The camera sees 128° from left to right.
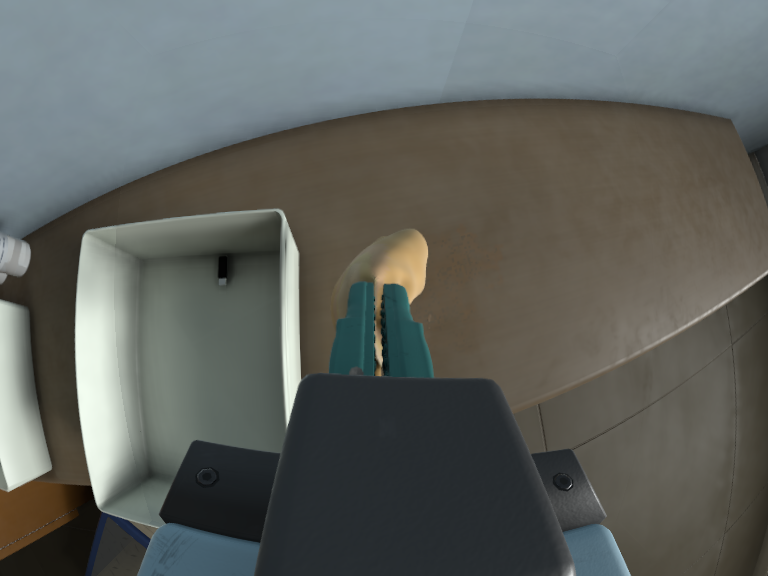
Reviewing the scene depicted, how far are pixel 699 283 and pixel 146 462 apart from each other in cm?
81.2

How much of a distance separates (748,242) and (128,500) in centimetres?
106.7

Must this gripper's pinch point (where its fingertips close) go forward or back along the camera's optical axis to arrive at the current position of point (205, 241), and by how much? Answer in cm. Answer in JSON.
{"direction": "forward", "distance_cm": 13.1}

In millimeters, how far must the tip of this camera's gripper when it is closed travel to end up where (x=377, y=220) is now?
206

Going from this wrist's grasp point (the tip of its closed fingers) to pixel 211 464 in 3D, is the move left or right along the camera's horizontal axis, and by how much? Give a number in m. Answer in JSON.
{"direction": "left", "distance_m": 0.029}

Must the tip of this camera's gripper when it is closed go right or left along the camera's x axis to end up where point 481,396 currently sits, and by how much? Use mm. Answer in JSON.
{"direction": "right", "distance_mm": 17}

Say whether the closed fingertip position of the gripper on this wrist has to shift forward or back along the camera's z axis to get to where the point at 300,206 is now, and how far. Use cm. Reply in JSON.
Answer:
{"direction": "forward", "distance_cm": 18.8}

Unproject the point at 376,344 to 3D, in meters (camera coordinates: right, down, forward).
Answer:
(-0.003, 0.026, 0.155)

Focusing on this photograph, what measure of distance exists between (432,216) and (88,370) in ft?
1.282

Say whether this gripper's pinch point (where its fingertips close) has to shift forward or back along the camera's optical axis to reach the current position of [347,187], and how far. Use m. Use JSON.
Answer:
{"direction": "forward", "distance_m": 0.195}

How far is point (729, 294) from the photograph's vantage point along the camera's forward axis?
38.9 centimetres

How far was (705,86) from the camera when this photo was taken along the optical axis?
0.352 m

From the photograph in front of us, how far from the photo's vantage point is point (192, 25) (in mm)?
184

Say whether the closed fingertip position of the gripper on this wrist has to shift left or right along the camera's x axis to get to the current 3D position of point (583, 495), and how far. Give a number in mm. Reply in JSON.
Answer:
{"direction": "right", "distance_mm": 42}

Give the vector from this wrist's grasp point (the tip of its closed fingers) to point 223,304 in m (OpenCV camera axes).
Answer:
(-0.165, 0.012, 0.165)

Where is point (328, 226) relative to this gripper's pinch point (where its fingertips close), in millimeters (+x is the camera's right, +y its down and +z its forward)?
(-55, -70, 187)

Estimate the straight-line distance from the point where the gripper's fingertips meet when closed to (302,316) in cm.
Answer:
19.1

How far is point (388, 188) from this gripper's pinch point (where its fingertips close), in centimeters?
22.8

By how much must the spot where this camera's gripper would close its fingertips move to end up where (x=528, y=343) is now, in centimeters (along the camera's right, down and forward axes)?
(16.2, 5.6, 18.3)

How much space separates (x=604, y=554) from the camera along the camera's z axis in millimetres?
37
